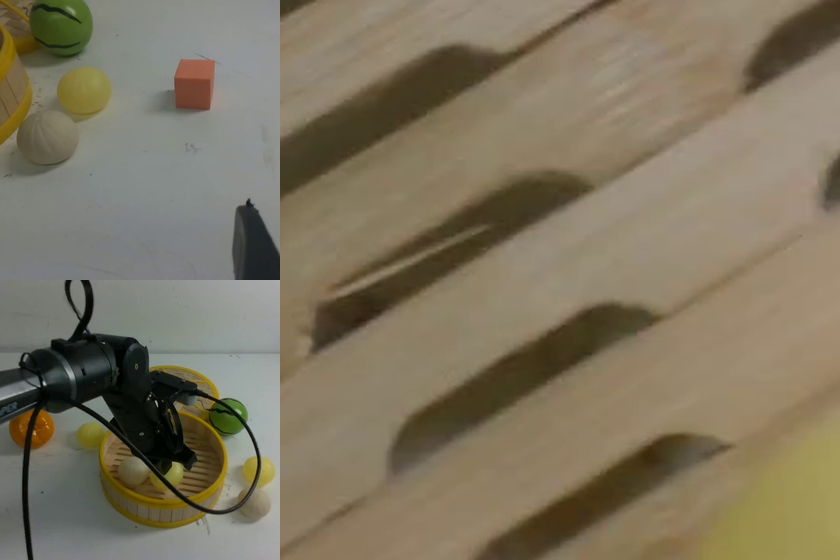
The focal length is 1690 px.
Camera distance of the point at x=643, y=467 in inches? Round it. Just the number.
6
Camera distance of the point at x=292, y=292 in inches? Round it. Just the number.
6
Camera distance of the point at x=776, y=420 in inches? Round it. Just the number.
7
